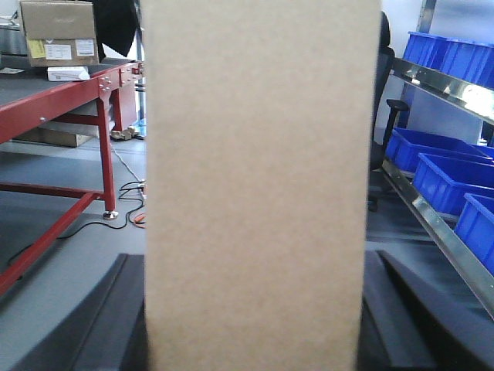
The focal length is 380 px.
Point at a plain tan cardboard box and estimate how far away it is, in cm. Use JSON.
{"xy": [259, 155], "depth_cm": 7.7}
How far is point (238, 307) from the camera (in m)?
0.079
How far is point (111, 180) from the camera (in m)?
1.909
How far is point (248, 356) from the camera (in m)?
0.080
